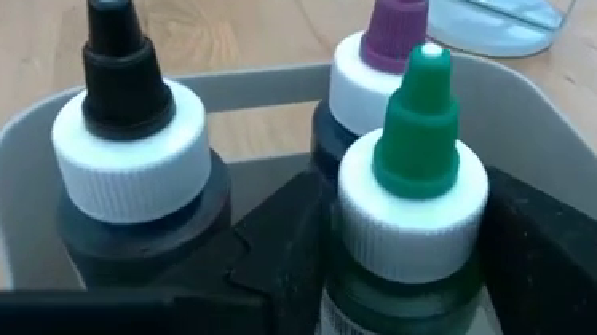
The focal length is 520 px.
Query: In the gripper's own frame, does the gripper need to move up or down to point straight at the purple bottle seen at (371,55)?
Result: up
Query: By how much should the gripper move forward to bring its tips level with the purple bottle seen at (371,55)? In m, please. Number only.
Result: 0.009
